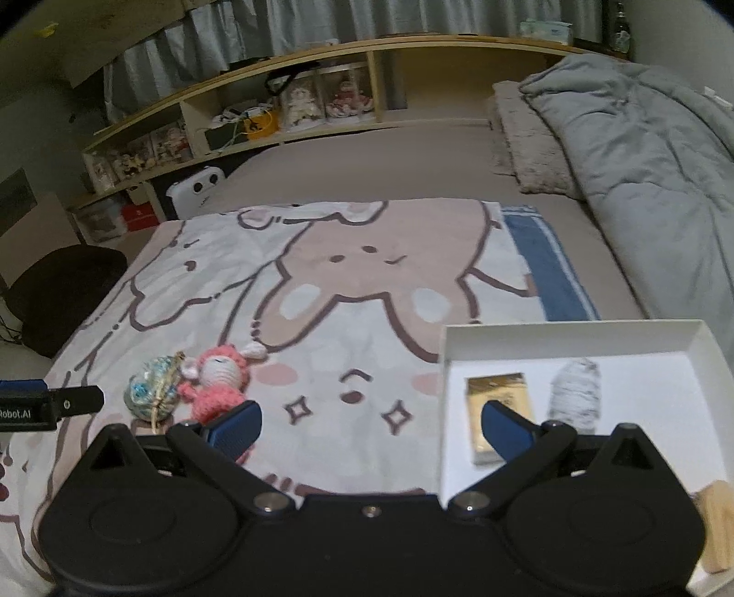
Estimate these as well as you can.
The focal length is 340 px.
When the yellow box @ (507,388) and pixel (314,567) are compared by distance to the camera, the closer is pixel (314,567).
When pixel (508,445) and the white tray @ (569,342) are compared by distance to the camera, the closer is pixel (508,445).
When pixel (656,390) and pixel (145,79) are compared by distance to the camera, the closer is pixel (656,390).
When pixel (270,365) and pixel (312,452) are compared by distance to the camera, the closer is pixel (312,452).
